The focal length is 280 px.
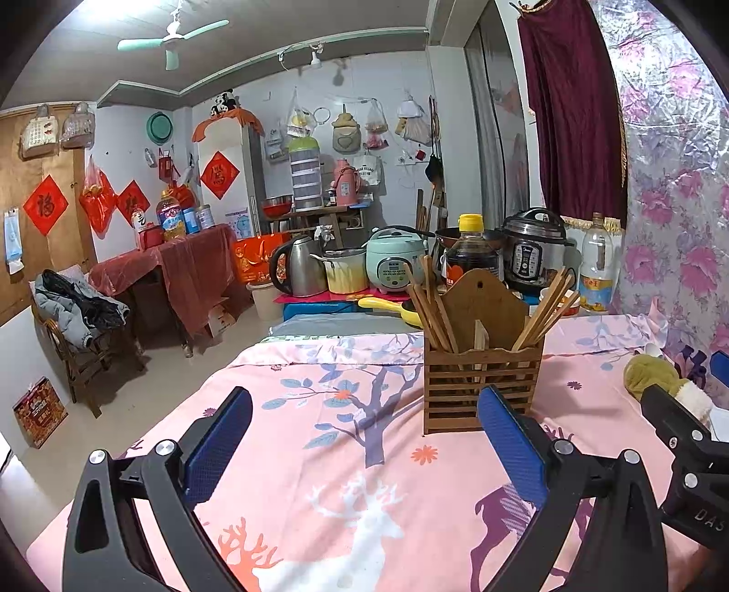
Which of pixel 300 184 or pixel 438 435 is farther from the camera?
pixel 300 184

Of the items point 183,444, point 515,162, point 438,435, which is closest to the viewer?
point 183,444

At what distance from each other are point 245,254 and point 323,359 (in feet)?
5.475

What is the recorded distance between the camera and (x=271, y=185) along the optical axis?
2.311 metres

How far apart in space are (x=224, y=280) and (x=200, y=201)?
115.8cm

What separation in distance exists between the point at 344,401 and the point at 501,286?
0.279 meters

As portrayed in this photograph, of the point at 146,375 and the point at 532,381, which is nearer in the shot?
the point at 532,381

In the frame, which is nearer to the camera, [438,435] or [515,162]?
[438,435]

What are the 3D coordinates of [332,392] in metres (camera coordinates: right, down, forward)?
(-0.054, 0.133, 0.439)

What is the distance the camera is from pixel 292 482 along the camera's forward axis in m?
0.262

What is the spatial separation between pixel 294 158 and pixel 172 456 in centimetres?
223.3

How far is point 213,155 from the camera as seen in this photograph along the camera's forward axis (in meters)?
1.918

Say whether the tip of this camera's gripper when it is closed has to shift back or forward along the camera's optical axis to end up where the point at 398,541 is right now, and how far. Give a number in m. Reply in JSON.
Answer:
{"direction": "forward", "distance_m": 0.057}

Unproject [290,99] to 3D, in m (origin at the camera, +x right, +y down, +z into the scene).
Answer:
(-0.693, -1.930, 1.967)

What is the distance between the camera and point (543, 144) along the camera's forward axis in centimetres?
79.6

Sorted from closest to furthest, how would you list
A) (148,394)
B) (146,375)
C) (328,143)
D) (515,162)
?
1. (148,394)
2. (146,375)
3. (515,162)
4. (328,143)

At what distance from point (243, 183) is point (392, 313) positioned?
6.433 ft

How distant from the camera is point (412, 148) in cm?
207.2

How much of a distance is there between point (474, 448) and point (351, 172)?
2.032 metres

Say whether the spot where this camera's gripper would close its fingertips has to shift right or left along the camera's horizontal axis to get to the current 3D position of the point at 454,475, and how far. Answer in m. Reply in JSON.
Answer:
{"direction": "right", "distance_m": 0.097}

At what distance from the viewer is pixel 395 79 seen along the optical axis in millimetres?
1795

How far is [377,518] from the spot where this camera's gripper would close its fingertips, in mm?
186

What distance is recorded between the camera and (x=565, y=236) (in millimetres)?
780

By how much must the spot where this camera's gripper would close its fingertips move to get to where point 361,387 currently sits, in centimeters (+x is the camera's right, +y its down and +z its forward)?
(-0.8, 9.0, 31.3)

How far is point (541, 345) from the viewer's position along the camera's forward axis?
27.8cm

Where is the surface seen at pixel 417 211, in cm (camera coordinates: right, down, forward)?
(44.6, -86.1, 229.6)

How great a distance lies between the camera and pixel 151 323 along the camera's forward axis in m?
1.886
